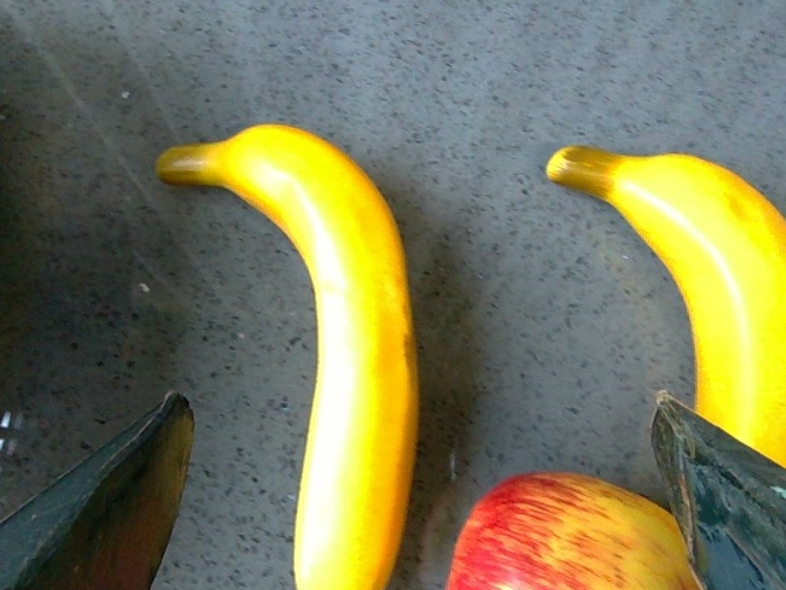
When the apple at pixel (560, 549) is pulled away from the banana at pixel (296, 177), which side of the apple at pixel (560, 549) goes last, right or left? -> left
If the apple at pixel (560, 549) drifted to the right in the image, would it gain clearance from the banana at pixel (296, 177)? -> yes
